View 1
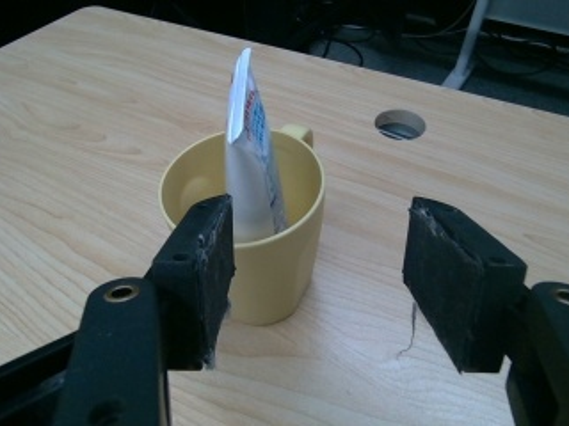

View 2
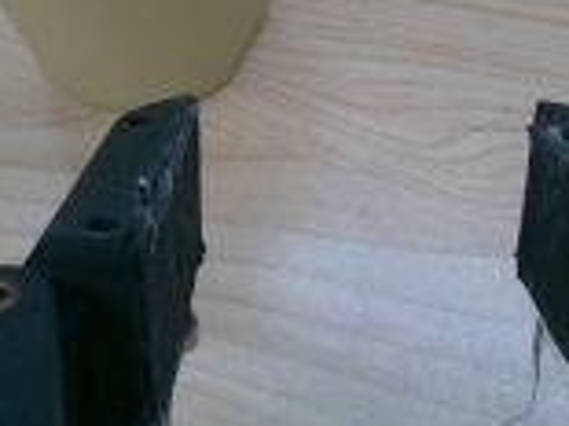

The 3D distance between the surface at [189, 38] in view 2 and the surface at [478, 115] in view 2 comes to 8.1 centimeters.
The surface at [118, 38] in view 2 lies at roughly 20.0 centimeters from the camera.
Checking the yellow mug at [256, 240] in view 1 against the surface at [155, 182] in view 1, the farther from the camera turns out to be the surface at [155, 182] in view 1.
